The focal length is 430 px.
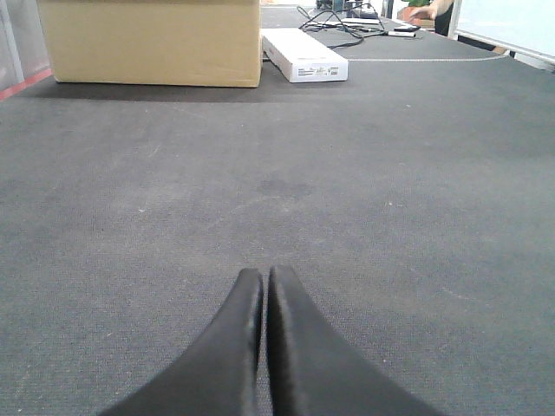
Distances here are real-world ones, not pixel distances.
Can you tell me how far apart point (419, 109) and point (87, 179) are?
60.8cm

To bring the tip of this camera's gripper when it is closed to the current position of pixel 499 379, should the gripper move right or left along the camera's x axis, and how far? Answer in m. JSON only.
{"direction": "right", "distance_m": 0.152}

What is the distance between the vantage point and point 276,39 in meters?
1.26

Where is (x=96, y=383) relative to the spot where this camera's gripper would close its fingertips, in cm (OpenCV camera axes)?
(-11.1, 9.5, 15.8)

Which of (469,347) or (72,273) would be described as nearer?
(469,347)

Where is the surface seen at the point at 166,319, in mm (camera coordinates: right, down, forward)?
(-77, 99, 328)

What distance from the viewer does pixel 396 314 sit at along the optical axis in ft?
1.10

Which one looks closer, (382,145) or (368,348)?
(368,348)

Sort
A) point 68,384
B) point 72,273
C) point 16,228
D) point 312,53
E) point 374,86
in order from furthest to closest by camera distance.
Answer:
point 312,53, point 374,86, point 16,228, point 72,273, point 68,384

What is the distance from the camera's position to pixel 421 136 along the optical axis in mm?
695

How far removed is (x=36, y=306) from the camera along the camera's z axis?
33.9cm

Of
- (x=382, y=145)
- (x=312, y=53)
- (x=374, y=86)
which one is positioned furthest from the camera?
(x=312, y=53)

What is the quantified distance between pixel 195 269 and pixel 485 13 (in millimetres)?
1508

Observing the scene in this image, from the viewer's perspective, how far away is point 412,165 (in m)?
0.59

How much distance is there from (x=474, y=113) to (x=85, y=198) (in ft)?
2.24

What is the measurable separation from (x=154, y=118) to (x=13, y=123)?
0.754 ft

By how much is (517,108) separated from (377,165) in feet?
1.42

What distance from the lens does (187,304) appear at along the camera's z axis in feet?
1.12

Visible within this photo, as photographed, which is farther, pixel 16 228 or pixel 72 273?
pixel 16 228

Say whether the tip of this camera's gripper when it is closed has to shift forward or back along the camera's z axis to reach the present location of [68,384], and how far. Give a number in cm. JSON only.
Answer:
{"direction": "forward", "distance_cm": 15.7}

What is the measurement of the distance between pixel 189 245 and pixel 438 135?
0.47 metres

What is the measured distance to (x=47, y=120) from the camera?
0.74 meters

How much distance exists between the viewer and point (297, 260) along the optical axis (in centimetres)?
39.4

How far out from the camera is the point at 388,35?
5.586 feet

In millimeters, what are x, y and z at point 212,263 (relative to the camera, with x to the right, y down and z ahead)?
(-50, 67, 389)

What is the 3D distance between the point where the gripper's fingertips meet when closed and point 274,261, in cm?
27.4

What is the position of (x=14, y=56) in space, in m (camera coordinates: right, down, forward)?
(-0.598, -0.314, 1.017)
